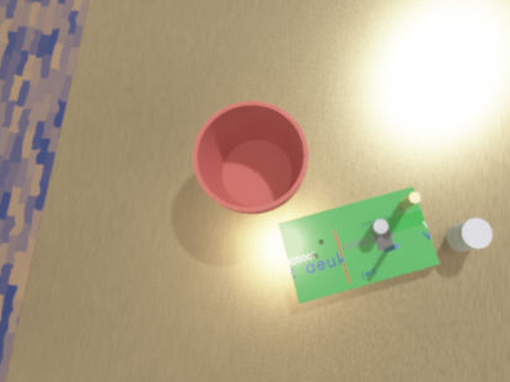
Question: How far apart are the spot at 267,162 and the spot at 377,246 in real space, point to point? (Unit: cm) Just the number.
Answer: 14.4

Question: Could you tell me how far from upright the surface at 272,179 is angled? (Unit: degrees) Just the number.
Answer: 90

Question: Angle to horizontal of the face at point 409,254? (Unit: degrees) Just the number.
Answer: 0

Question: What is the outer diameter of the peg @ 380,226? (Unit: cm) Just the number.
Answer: 1.4

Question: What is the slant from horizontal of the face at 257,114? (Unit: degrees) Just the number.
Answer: 84

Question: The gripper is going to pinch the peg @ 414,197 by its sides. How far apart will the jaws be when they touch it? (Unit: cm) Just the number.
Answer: 1.0

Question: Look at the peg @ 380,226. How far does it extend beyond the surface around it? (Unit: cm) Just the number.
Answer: 2.6

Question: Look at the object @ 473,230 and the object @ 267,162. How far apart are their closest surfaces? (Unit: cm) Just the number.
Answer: 15.7

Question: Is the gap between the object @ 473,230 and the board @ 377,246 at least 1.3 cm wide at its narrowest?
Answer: Yes.

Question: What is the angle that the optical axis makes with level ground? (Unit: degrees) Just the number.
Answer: 76

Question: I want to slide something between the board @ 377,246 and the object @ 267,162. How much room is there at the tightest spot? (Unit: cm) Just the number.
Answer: 1.5

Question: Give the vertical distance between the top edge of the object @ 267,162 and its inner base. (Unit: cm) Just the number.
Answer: 6.4

